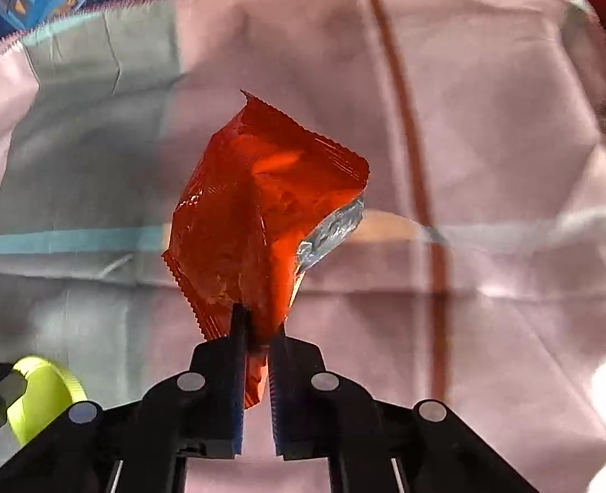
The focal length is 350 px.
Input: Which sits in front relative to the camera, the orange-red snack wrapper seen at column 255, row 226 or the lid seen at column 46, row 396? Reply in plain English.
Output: The orange-red snack wrapper is nearer.
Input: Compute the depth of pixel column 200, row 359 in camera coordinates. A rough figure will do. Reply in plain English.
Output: About 87 millimeters.
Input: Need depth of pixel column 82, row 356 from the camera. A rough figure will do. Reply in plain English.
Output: Looks like 159 millimeters.
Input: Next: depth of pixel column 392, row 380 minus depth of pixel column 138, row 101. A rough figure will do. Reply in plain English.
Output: Around -55 millimeters, I think.
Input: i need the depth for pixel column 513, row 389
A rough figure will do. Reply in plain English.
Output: Estimated at 131 millimeters.
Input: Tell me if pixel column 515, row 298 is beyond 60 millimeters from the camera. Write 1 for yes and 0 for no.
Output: 1
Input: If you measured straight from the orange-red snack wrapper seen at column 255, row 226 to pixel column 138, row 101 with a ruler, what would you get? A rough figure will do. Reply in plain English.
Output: Around 168 millimeters.
